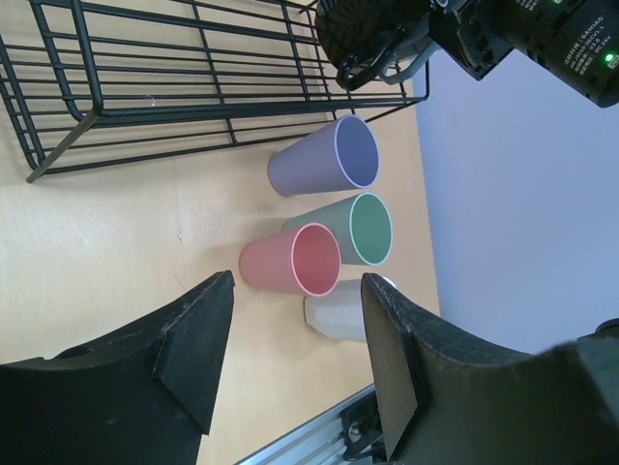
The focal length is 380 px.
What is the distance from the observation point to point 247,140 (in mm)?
478

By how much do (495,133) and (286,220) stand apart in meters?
0.512

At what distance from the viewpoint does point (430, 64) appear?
2.764 feet

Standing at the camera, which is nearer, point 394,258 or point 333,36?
point 333,36

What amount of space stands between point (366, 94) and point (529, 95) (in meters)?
0.319

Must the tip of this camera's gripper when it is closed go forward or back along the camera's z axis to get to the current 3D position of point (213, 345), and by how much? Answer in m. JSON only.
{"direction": "back", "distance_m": 0.031}

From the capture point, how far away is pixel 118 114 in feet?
0.657

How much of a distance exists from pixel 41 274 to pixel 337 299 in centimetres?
30.8

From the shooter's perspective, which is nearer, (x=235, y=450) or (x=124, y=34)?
(x=124, y=34)

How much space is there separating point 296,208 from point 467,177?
1.488ft

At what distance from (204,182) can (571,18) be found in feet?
1.156

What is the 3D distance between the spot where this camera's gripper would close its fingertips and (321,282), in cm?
27.8

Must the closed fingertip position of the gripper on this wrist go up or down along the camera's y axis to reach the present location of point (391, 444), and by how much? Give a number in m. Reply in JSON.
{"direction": "down", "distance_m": 0.038}

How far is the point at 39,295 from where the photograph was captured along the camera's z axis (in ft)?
0.992

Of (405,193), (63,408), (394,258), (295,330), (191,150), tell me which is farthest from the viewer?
(405,193)

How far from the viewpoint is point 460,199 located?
0.816 metres

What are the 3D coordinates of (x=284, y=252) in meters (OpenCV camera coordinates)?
(-0.028, 0.015, 0.385)

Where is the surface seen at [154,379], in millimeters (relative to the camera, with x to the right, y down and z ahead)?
(-32, 29, 76)

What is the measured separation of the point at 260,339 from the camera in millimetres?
465

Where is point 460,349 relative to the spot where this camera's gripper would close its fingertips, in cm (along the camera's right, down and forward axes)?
(3.5, 0.5, -7.7)

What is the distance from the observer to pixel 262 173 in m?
0.495

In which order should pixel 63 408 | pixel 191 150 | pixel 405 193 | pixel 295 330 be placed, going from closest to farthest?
pixel 63 408, pixel 191 150, pixel 295 330, pixel 405 193

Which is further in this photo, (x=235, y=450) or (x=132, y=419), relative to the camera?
(x=235, y=450)

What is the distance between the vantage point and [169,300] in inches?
15.14

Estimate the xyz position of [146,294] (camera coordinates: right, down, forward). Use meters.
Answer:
(-0.162, 0.056, 0.367)

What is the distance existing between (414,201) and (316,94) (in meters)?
0.334

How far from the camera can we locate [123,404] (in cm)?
6.4
